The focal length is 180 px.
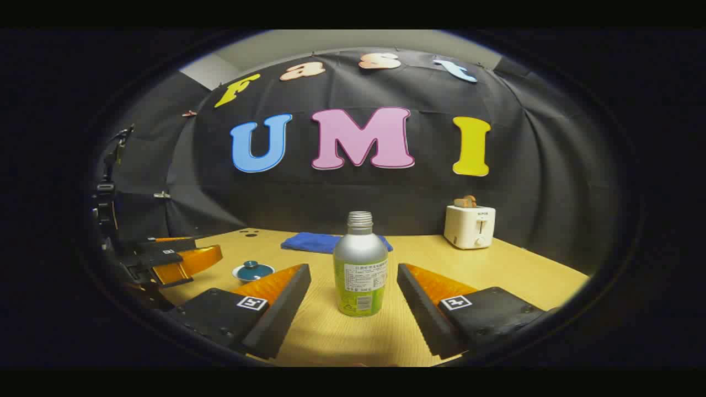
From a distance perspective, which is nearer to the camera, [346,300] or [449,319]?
[449,319]

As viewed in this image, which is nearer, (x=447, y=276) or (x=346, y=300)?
(x=346, y=300)

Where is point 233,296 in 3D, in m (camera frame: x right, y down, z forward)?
(-0.064, 0.050, 0.075)

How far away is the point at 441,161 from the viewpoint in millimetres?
575

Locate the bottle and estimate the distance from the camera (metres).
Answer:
(359,264), 0.196 metres

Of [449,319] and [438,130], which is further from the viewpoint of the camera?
[438,130]

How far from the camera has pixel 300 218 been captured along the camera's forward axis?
0.734 m

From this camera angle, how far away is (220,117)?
23.68 inches

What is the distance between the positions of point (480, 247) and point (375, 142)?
541mm

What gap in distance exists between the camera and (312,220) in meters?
0.729

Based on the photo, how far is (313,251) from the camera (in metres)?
0.524

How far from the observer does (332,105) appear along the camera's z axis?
0.563 m

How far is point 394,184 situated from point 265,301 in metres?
0.621

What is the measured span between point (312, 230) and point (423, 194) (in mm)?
470

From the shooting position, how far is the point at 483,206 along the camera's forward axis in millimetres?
592

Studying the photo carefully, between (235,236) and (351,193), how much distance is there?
21.31 inches

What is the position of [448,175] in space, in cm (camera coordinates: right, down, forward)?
(37.1, -17.0, 58.7)

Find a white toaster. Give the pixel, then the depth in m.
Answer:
[469,226], 0.456 m

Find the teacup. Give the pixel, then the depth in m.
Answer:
(252, 271), 0.278 m

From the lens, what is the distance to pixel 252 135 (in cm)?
63.9
